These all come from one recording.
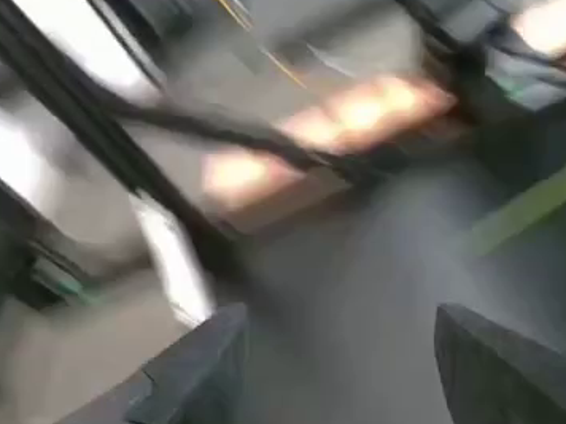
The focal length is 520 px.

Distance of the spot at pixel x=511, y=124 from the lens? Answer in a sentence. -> That's 54.8 cm.
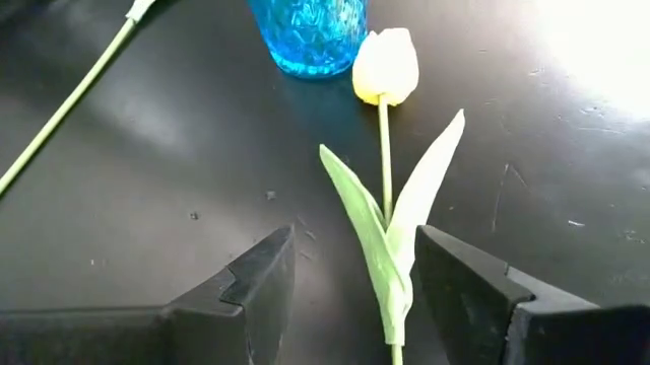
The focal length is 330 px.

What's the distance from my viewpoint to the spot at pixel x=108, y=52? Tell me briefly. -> Maybe 22.1 cm.
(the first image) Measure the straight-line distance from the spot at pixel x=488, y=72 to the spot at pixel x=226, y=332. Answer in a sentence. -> The distance is about 47.6 cm.
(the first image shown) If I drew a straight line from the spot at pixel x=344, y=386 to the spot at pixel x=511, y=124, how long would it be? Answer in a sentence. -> They're about 32.8 cm apart.
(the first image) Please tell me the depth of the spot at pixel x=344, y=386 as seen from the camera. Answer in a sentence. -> The spot at pixel x=344, y=386 sits about 46.9 cm away.
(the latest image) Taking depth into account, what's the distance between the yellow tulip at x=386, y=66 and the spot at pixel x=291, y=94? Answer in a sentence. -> It's about 6.1 cm.
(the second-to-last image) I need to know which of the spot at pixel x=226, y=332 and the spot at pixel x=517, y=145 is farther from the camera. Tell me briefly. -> The spot at pixel x=517, y=145.
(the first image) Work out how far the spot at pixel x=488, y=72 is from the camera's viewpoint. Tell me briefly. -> Depth: 48.7 cm.
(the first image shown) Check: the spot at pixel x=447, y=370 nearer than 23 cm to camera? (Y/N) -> Y
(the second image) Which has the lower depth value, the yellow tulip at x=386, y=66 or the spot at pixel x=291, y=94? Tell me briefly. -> Should be the yellow tulip at x=386, y=66.
